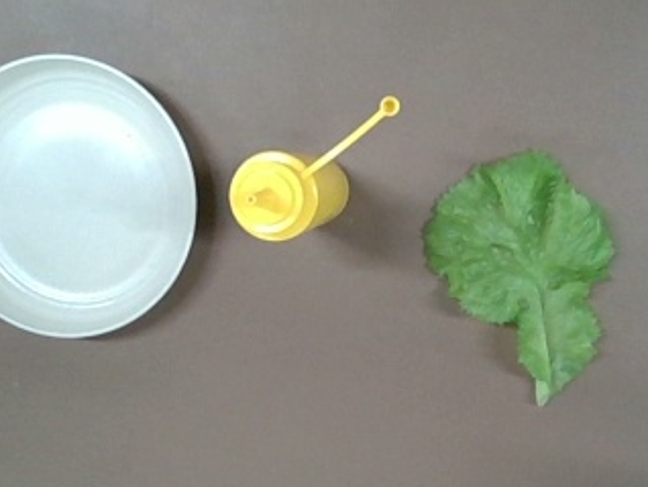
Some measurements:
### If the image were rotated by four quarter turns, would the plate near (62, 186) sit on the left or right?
left

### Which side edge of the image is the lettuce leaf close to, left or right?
right

